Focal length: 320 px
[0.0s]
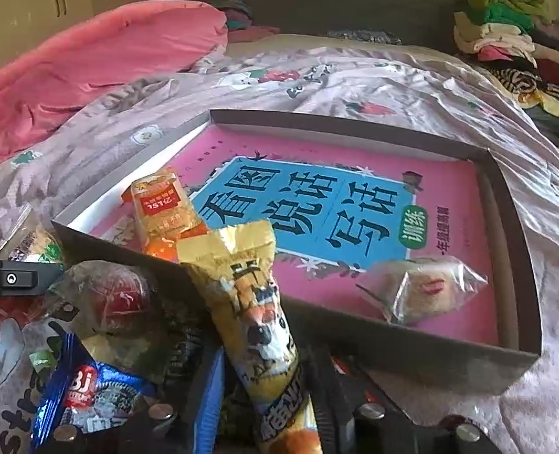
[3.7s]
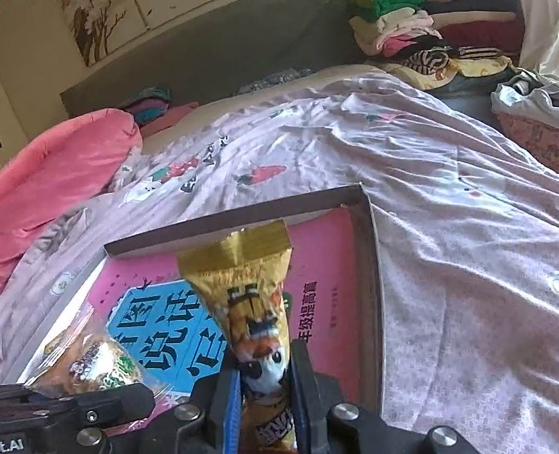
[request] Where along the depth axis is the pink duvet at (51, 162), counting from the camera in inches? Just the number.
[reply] 30.0
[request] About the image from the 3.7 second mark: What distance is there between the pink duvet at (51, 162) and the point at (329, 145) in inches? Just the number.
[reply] 31.1
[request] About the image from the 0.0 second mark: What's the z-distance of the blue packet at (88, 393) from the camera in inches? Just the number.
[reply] 3.8
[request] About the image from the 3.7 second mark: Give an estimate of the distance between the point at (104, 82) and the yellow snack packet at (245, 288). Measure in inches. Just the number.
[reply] 99.6
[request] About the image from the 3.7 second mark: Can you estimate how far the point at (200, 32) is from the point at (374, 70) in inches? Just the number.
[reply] 49.5
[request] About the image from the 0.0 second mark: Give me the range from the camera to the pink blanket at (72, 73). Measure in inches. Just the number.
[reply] 22.4
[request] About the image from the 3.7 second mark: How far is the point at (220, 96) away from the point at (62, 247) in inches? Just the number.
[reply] 67.8
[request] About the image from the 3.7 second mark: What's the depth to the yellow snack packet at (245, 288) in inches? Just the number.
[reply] 4.0
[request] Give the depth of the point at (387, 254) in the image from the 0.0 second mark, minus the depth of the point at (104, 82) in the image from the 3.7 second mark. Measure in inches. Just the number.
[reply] -70.2
